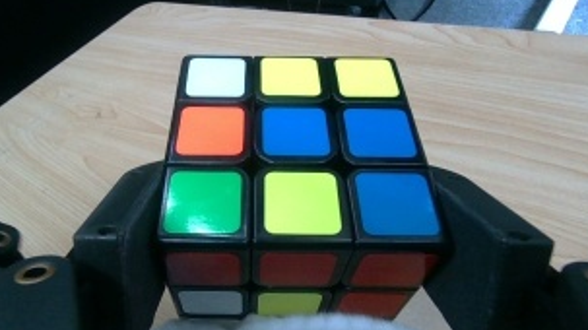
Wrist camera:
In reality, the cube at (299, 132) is 0.05 meters wide.
